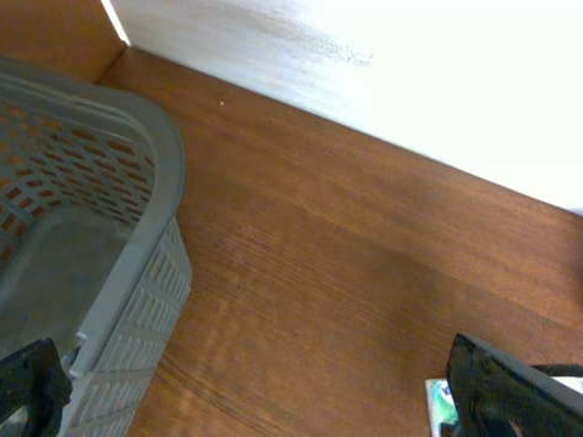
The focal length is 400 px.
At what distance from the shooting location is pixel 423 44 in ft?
1.403

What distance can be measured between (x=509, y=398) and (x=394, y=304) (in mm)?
440

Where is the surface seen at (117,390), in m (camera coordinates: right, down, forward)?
(-0.149, 0.147, 0.324)

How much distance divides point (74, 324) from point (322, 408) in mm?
313

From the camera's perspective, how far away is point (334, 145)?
1.928 ft

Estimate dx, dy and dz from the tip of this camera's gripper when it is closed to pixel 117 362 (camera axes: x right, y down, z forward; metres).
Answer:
(-0.126, 0.077, 0.198)

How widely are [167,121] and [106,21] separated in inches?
19.48

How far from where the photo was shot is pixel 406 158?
0.579 meters

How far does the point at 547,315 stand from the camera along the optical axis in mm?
497

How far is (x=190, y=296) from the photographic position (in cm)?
49.8

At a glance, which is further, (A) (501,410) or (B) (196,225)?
(B) (196,225)

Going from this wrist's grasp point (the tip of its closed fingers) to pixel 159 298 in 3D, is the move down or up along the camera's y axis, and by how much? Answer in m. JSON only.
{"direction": "down", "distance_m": 0.038}

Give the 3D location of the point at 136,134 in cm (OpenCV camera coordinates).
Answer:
(-10.8, -5.9, 26.5)

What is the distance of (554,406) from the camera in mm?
67

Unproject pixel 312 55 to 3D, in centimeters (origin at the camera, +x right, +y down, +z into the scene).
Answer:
(2.6, -20.9, 50.9)

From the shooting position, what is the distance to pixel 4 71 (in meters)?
0.276

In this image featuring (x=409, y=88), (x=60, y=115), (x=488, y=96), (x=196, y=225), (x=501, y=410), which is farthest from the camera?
(x=196, y=225)

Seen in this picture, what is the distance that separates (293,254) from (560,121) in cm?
32.9

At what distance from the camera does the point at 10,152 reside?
39.6cm

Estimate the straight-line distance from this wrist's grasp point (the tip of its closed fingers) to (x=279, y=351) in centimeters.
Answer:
40.1

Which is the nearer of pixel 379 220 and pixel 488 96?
pixel 488 96

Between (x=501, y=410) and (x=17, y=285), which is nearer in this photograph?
(x=501, y=410)

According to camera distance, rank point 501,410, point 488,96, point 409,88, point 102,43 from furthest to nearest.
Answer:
point 102,43 → point 409,88 → point 488,96 → point 501,410

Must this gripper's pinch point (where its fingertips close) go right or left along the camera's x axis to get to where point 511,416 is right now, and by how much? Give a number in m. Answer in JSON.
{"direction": "right", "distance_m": 0.048}

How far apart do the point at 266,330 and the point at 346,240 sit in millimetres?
157

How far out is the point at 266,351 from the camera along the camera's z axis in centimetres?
47.5

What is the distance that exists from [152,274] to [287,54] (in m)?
0.361
